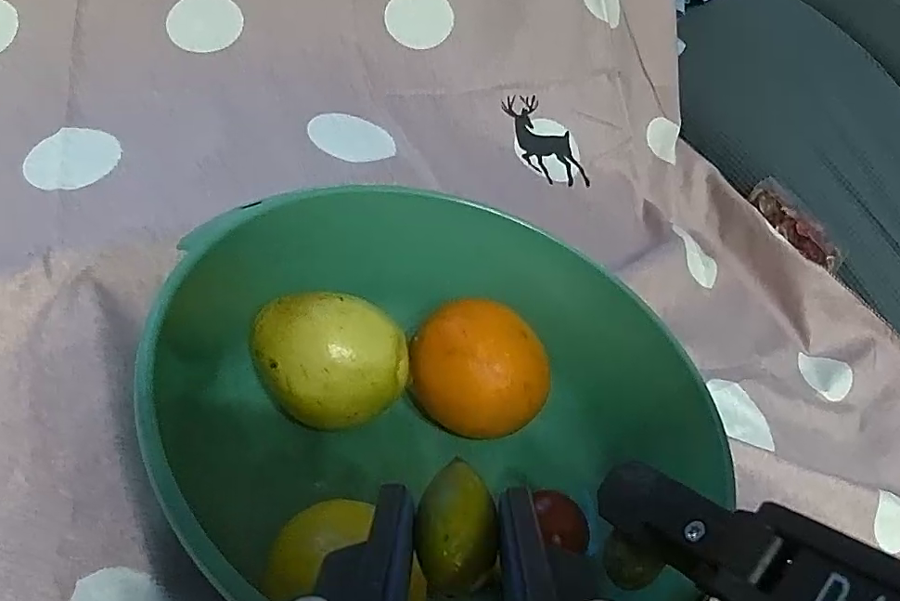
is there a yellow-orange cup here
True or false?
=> False.
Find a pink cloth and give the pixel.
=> (89, 61)
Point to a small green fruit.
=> (634, 560)
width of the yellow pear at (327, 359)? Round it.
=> ~0.06 metres.
